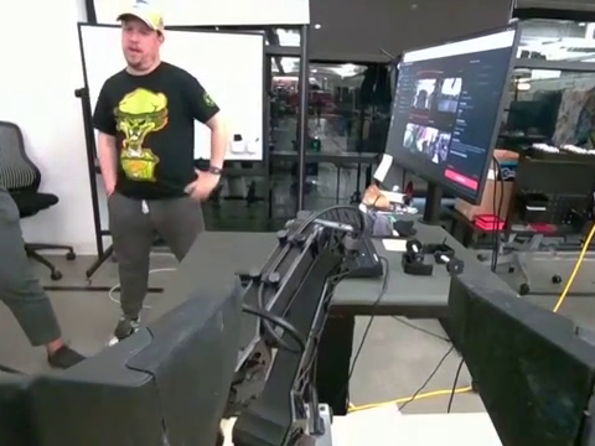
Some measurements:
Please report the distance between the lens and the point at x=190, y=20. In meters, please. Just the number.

2.899

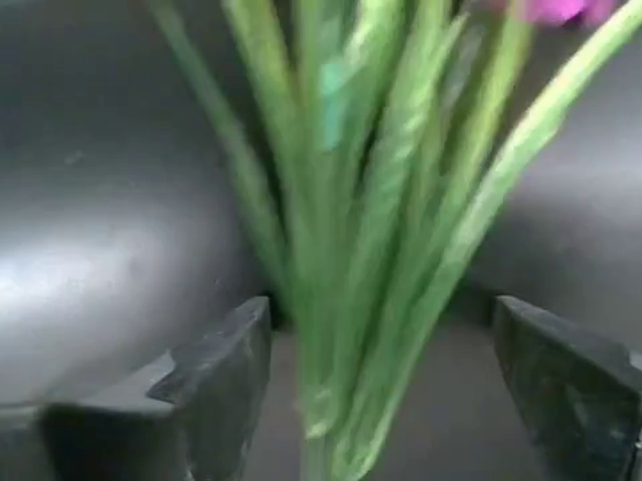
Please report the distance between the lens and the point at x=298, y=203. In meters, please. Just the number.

0.103

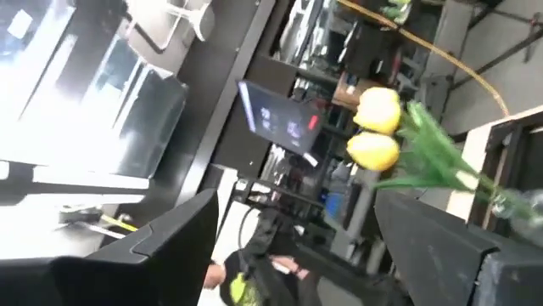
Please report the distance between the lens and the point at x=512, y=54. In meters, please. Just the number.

2.052

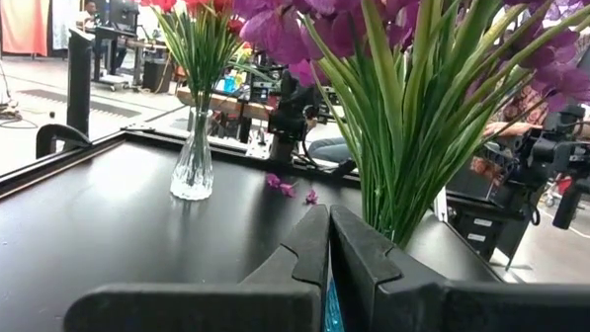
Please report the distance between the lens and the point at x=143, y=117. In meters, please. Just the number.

4.074

